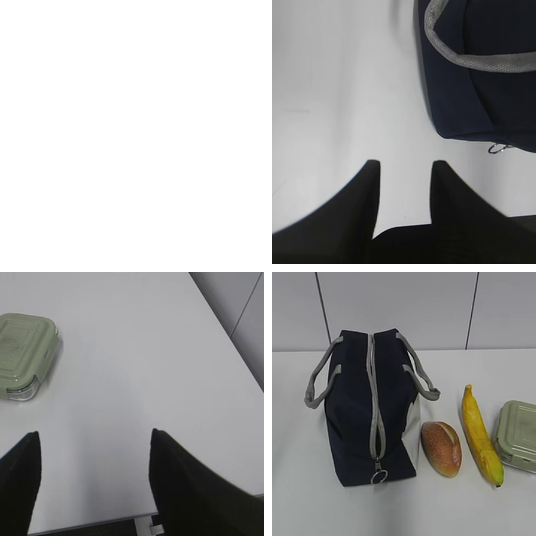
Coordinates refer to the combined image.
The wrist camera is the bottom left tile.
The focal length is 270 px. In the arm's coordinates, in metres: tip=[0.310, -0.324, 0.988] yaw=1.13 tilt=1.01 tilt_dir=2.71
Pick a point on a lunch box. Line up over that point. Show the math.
Lunch box: at (11, 354)
Spot straight below the gripper: (95, 525)
Gap right in the picture ≈ -0.114 m
Gap up in the picture ≈ 0.212 m
Picture right, in the arm's axes = (cos(yaw), sin(yaw)) = (cos(1.13), sin(1.13)) = (0.427, 0.904)
Picture up, in the arm's axes = (-sin(yaw), cos(yaw)) = (-0.904, 0.427)
Move = gap right × picture right + gap up × picture up = -0.114 × (0.427, 0.904) + 0.212 × (-0.904, 0.427) = (-0.240, -0.013) m
Goal = tip + move = (0.310, -0.324) + (-0.240, -0.013) = (0.070, -0.337) m
Length of the move = √((-0.240)² + (-0.013)²) = 0.240 m
Lined up before the move (within 0.02 m)? 0.240 ≥ 0.02, so no
